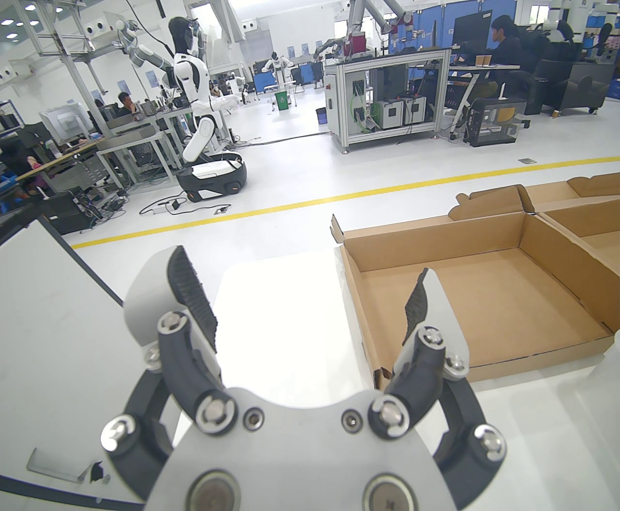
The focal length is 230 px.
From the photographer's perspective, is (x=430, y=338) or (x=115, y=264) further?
(x=115, y=264)

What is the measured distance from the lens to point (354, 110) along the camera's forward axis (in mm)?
2677

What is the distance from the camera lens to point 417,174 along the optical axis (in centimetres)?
213.4

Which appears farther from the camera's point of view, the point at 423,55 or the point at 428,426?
the point at 423,55

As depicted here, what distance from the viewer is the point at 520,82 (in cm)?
228.7

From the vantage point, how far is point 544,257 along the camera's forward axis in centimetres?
33.9

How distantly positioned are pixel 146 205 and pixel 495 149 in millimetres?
3912

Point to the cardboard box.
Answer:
(483, 299)

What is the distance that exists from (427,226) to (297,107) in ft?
19.025

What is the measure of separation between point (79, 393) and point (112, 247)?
217.0 cm

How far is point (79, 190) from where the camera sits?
2.473 m

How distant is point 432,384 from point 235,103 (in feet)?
8.254

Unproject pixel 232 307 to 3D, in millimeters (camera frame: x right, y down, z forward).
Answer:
(-121, 84, 401)

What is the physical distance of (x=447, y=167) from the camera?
7.089ft

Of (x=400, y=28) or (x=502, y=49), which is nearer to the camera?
(x=502, y=49)

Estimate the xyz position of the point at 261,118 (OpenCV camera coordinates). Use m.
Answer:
(-0.869, -3.039, 4.924)

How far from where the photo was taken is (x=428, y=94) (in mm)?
2723

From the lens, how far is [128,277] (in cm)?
169.3
